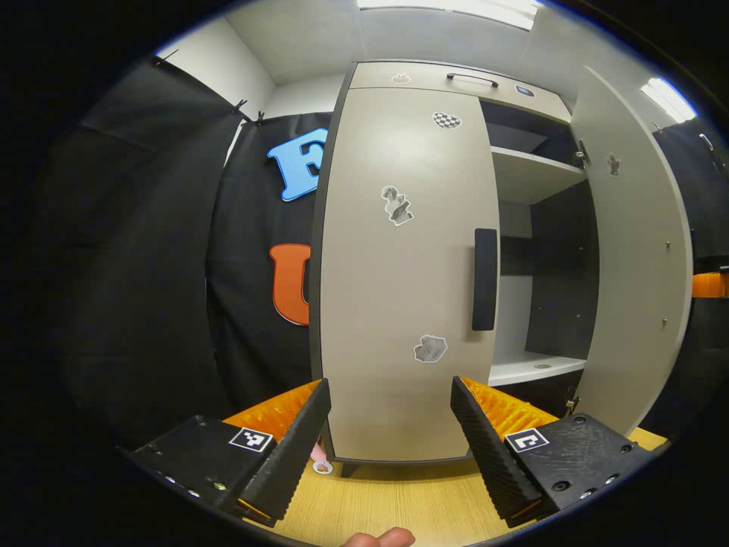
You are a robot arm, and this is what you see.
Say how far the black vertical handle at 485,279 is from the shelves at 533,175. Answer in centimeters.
31.9 cm
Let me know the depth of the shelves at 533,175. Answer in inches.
14.3 in
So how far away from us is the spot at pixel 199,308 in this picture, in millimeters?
650 mm
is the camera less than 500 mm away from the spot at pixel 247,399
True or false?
false
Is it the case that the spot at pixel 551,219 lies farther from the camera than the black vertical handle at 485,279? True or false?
true
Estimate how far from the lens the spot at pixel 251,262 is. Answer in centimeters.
76.2 cm
